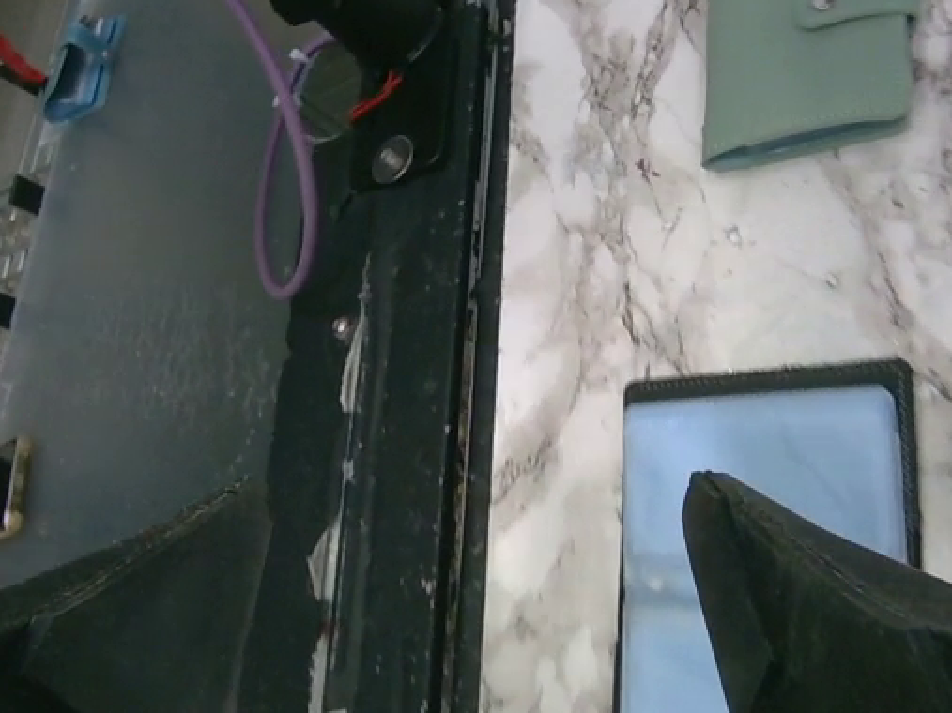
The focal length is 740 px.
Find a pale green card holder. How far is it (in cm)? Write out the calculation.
Pixel: (810, 15)
Edge pixels: (706, 55), (909, 55)
Apparent size = 909 - 706 = 203 px
Actual size ~ 8.0 cm
Depth = focal length * actual size / apparent size = 740 * 8.0 / 203 = 29.2 cm
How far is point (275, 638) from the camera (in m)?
0.377
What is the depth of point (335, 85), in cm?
47.9
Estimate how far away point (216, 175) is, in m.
0.531
